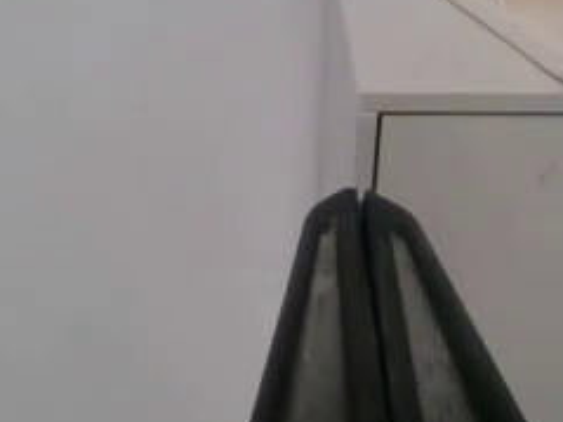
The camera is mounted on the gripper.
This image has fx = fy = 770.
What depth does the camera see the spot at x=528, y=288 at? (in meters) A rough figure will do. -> 0.35 meters.
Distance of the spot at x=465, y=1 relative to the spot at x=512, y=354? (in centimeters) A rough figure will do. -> 17 centimeters.
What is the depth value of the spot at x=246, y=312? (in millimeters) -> 667 millimeters.
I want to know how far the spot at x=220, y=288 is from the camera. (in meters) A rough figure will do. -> 0.65 meters.
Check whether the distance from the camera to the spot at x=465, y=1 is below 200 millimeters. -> No.
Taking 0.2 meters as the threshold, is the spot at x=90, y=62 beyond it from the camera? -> Yes.
